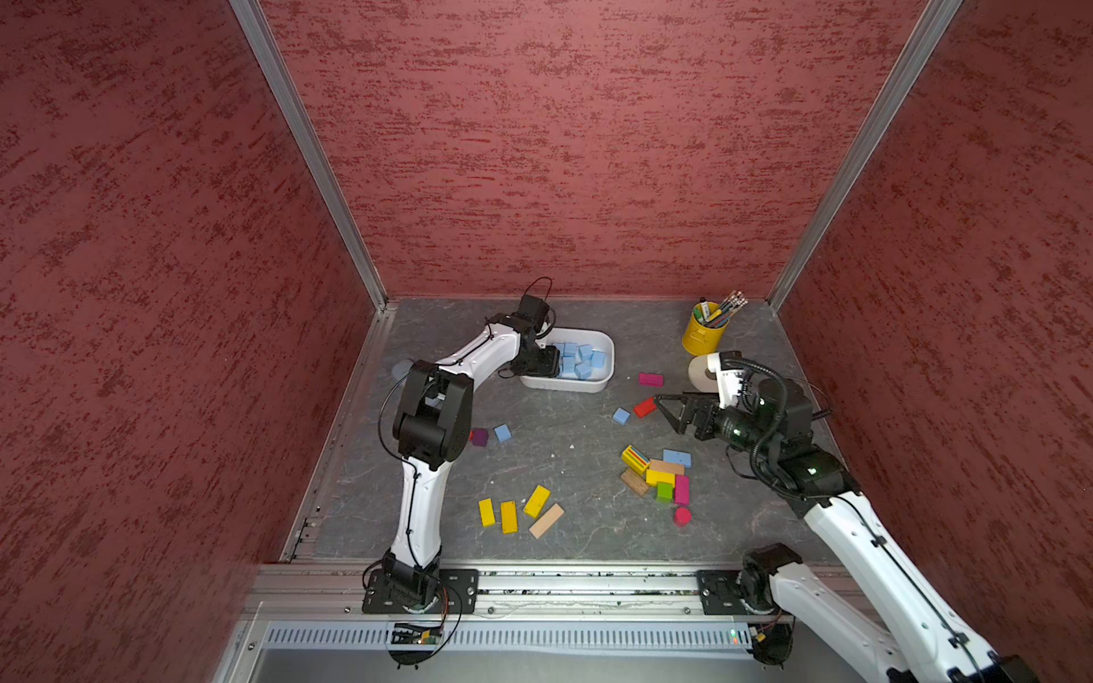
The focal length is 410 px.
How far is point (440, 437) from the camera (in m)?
0.568
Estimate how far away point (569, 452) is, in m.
0.933
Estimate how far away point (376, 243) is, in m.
1.118
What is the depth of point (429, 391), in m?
0.606
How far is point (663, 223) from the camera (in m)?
1.048
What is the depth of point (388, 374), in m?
1.060
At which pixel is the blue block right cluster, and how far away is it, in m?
(670, 456), 0.923 m
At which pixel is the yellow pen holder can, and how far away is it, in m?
(707, 324), 1.050 m
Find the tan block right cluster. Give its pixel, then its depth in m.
(666, 468), 0.903 m
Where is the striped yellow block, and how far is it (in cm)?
(631, 455), 90.2 cm
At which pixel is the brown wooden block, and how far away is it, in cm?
(631, 477), 88.4 cm
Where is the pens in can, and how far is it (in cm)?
(713, 315), 102.6 cm
